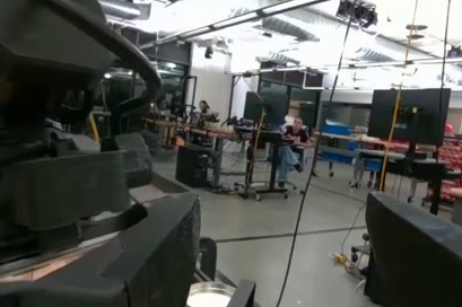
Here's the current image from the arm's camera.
**To aim at the small can, where should the TCP go, across and up or down? Answer in cm. Roughly is fine.**
Left by 6 cm, down by 25 cm.

**how far ahead of the gripper tips is the small can along its axis
Answer in cm. Roughly is fine.**
~23 cm.

